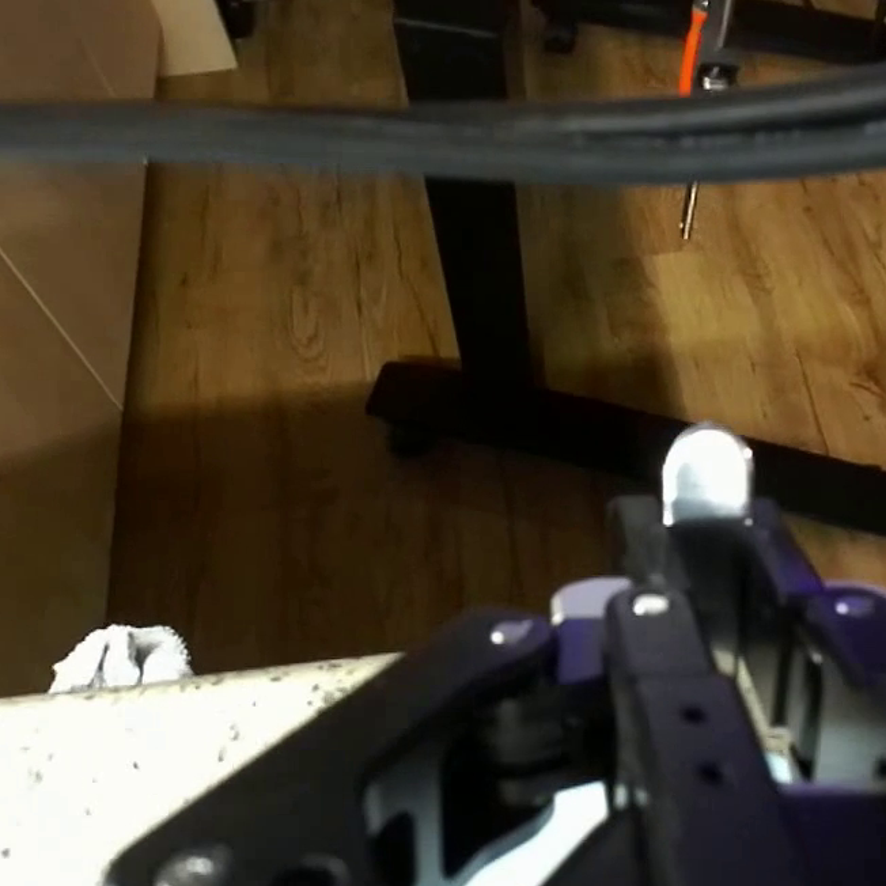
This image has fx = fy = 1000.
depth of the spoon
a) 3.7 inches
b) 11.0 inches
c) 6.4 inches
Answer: c)
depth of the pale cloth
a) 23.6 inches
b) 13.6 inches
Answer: b)
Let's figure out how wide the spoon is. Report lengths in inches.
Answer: 0.6 inches
